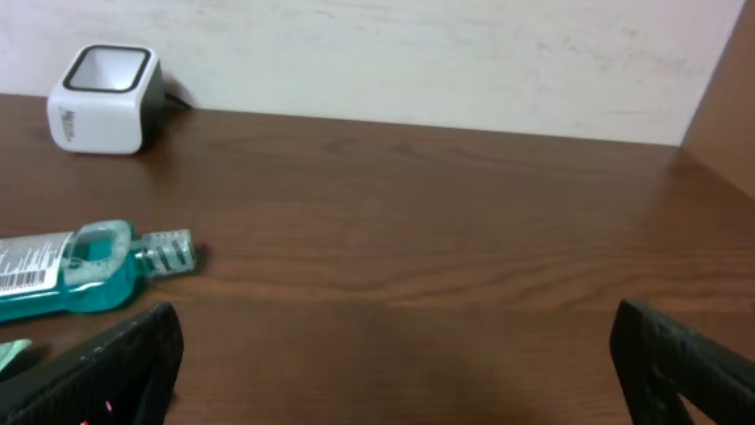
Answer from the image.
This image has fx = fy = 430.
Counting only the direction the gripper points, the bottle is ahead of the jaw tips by 14.3 cm.
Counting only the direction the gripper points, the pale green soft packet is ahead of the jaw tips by 9.5 cm.
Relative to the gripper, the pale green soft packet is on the left.
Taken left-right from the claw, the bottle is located 19.5 cm left.
